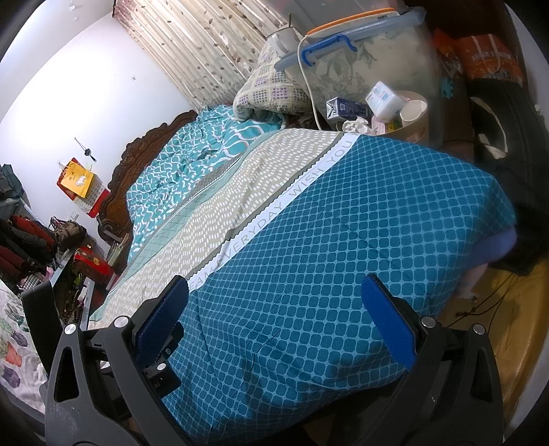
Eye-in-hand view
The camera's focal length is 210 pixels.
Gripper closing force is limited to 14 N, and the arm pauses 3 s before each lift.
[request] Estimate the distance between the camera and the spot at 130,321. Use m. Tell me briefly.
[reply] 0.065 meters from the camera.
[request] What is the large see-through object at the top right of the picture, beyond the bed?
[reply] A clear plastic storage bin
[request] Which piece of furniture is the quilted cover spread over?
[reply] A bed
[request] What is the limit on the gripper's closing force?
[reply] The gripper's closing force is limited to 14 N.
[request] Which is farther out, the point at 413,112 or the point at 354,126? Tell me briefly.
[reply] The point at 354,126 is more distant.
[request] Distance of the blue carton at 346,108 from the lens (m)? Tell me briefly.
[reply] It's 0.389 meters away.
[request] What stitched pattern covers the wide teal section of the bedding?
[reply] A quilted grid of small squares
